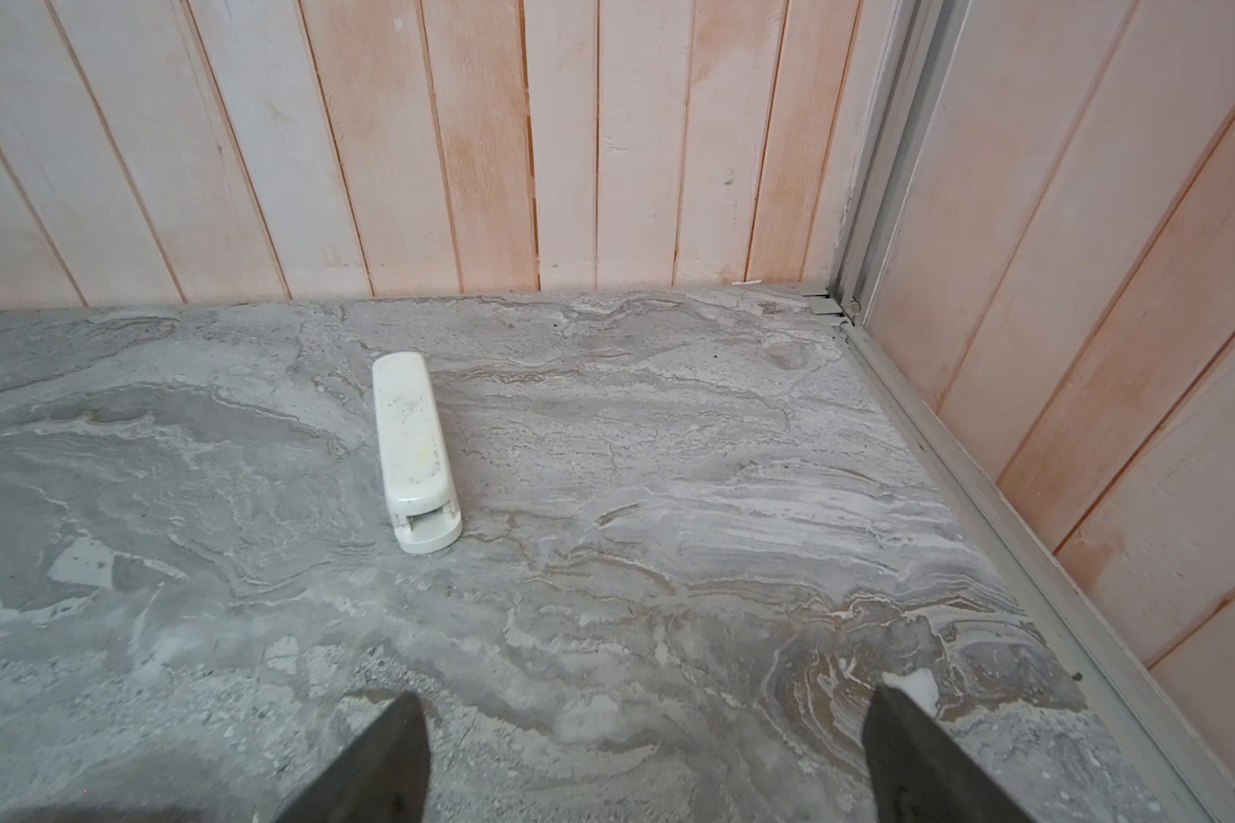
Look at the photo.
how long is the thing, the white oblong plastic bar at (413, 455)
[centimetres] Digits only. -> 11.0
